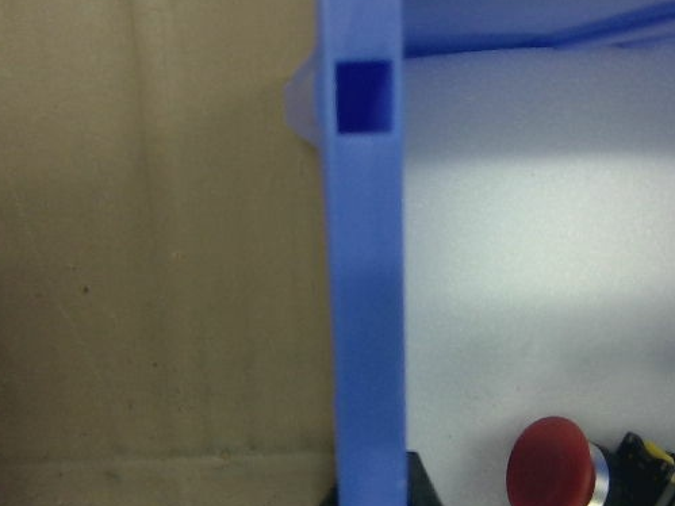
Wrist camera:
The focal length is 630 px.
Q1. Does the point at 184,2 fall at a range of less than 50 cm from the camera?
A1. Yes.

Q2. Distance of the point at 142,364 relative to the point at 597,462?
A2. Around 179 mm.

